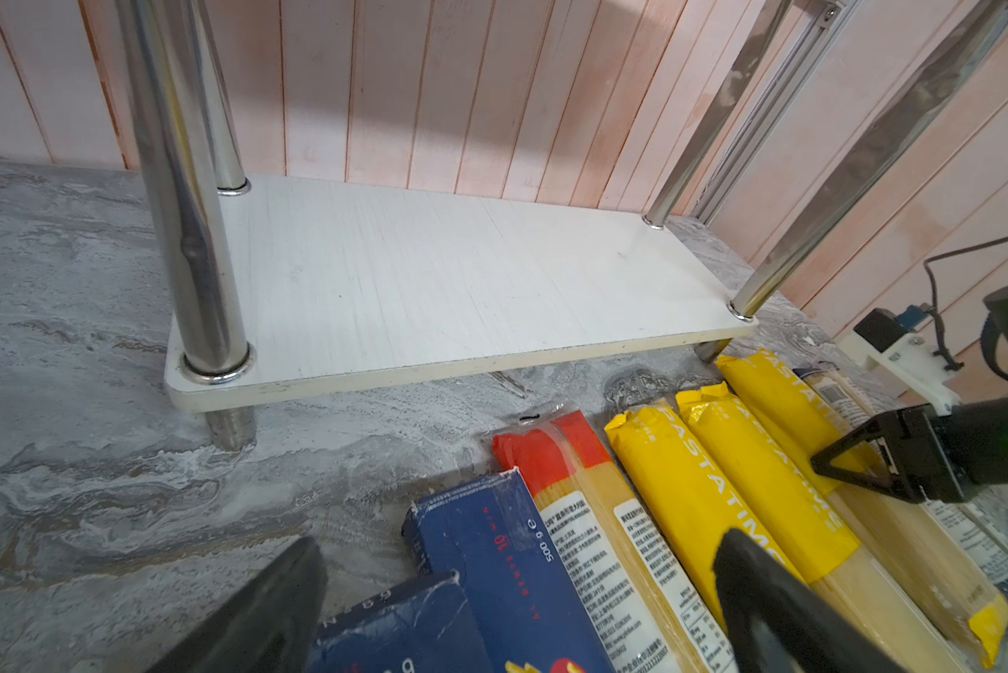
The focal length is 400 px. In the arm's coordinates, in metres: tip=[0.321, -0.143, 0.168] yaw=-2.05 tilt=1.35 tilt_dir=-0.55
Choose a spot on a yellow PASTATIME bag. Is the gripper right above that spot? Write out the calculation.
Yellow PASTATIME bag: pixel (695, 504)
Where the gripper would land: (442, 663)
Gap right in the picture ≈ 0.179 m
Gap up in the picture ≈ 0.104 m
Picture right, in the arm's axes = (cos(yaw), sin(yaw)) = (cos(-2.05), sin(-2.05)) = (-0.461, -0.887)
Picture up, in the arm's axes = (-sin(yaw), cos(yaw)) = (0.887, -0.461)
Move = gap right × picture right + gap up × picture up = 0.179 × (-0.461, -0.887) + 0.104 × (0.887, -0.461) = (0.010, -0.207) m
New position = tip + move = (0.321, -0.143) + (0.010, -0.207) = (0.331, -0.350) m
Distance to move = √(0.010² + (-0.207)²) = 0.207 m
Lined up (within 0.02 m)? 0.207 ≥ 0.02, so no
